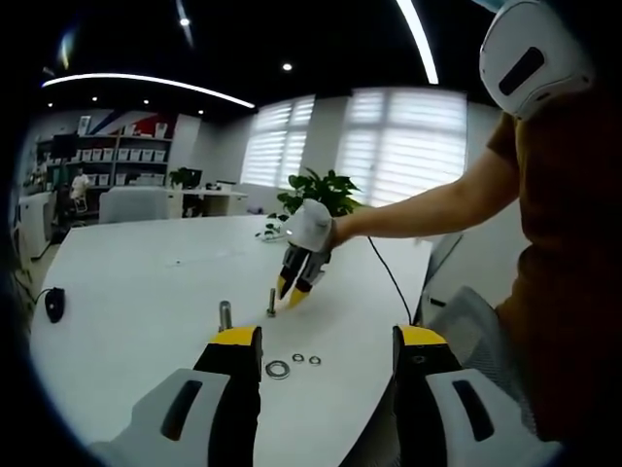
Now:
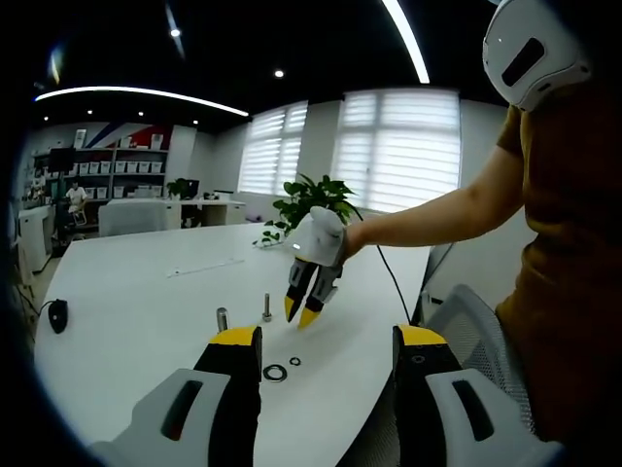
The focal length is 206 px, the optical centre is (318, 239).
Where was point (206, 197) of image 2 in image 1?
[208, 187]
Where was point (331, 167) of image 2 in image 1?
[336, 163]
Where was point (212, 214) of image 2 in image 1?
[214, 205]
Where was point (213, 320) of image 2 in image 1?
[215, 314]
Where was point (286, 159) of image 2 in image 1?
[290, 152]
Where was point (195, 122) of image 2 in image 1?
[200, 112]
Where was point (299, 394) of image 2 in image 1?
[301, 391]
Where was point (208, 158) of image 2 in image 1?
[212, 148]
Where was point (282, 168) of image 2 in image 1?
[286, 161]
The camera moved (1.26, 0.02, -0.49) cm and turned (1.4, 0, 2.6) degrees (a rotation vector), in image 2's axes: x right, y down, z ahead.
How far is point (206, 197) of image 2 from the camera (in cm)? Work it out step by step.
Match in image 1: (208, 187)
Lens distortion: too large to triangulate
Estimated depth ≈ 251.4 cm
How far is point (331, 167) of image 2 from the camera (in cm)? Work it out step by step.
Match in image 1: (336, 163)
Lens distortion: small
Corrected for the turn = (336, 163) rotated by (-1.4, 0, -2.6) degrees = (333, 168)
Shift in x = 333 - 331 = 2 px, too small to triangulate
Estimated depth ≈ 254.9 cm
